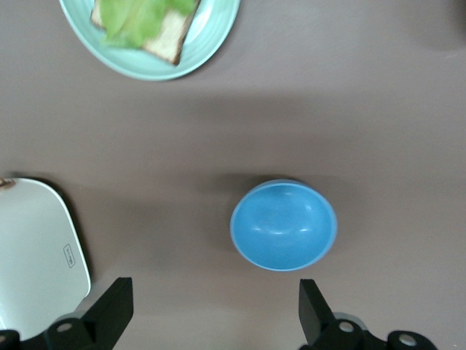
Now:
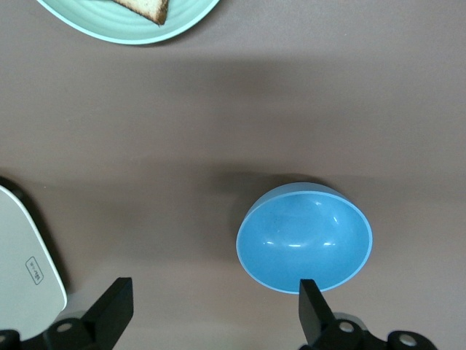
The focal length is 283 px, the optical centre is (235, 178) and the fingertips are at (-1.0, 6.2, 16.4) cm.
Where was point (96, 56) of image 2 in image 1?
[127, 88]
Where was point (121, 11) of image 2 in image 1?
[149, 56]
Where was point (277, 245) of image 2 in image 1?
[264, 231]
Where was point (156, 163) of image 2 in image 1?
[168, 168]
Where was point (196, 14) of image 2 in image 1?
[201, 59]
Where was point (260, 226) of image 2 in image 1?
[249, 214]
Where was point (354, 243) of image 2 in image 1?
[323, 228]
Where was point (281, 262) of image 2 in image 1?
[268, 246]
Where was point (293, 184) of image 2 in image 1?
[274, 180]
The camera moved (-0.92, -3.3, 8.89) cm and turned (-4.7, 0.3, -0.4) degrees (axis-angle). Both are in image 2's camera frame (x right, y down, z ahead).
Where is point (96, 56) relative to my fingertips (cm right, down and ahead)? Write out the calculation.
Same point in image 1: (127, 88)
Lens distortion: small
Corrected for the turn = (127, 88) rotated by (4.7, -0.3, 0.4) degrees = (123, 61)
Parallax in x = 123 - 96 = 27 px
Pixels from centre = 123 - 235 = -112 px
Depth = (focal length * move right - pixels from centre * move ahead) / parallax = (283 * (-0.92) - (-112) * 8.89) / 27 = (-260.36 - (-995.68)) / 27 = 735.32 / 27 = 27.2 cm
Right of the camera ~ -13.5 cm
Down from the camera ~ -11.9 cm
From the fingertips = (right, down, depth) - fingertips = (-13.5, -11.9, 27.2) - (-1.0, 6.2, 16.4) = (-12.5, -18.1, 10.8) cm
Between the fingers? no
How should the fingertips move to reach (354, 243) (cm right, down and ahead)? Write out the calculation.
Same point in image 1: (323, 228)
Lens distortion: small
Corrected for the turn = (323, 228) rotated by (4.7, -0.3, 0.4) degrees = (320, 205)
Parallax in y = 205 - 243 = -38 px
Pixels from centre = 205 - 178 = 27 px
Depth = (focal length * move down - pixels from centre * move ahead) / parallax = (283 * (-3.3) - 27 * 8.89) / (-38) = (-933.9 - 240.03) / (-38) = -1173.93 / (-38) = 30.9 cm
Right of the camera = (x - centre x) * depth / focal length = (354 - 235) * 30.9 / 283 = 13.0 cm
Down from the camera = (y - centre y) * depth / focal length = (243 - 178) * 30.9 / 283 = 7.1 cm
From the fingertips = (right, down, depth) - fingertips = (13.0, 7.1, 30.9) - (-1.0, 6.2, 16.4) = (14.0, 0.9, 14.5) cm
Between the fingers? no
